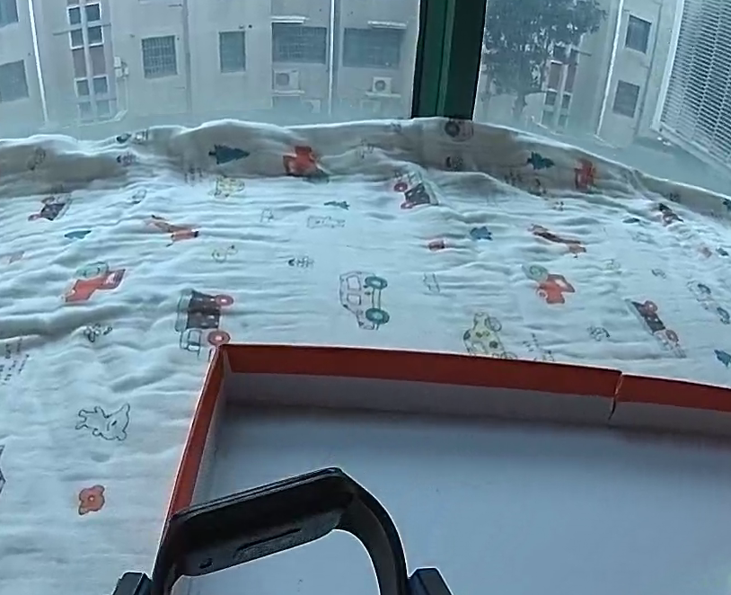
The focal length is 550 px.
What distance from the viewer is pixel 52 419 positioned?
0.22 m

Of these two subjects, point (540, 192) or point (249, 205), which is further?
point (540, 192)

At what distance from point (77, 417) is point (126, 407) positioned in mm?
23

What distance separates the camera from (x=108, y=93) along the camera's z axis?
0.45 metres

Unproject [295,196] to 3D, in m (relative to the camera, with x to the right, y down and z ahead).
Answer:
(-0.052, -0.080, 0.426)

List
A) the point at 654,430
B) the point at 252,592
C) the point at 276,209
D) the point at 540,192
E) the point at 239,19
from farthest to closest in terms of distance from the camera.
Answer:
the point at 540,192
the point at 239,19
the point at 276,209
the point at 654,430
the point at 252,592

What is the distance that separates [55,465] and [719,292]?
0.49 metres

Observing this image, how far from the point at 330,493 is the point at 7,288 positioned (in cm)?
28.3

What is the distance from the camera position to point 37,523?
0.17m

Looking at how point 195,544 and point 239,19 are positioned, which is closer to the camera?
point 195,544

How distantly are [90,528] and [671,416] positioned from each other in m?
0.28

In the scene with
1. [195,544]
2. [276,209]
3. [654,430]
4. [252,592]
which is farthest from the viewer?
[276,209]

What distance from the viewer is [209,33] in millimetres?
443

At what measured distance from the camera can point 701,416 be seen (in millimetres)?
253

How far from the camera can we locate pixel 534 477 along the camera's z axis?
219 millimetres

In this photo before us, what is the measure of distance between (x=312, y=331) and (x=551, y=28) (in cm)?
41.6

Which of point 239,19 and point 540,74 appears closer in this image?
point 239,19

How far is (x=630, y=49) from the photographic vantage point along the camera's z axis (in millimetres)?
507

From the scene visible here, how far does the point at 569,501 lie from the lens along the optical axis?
0.21 meters

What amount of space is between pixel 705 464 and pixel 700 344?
0.413 feet

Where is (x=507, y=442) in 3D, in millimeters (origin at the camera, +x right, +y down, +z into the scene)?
(64, 61, 235)

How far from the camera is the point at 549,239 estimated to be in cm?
41.9

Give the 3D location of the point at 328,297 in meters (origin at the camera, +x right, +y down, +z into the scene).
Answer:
(-0.021, 0.000, 0.316)
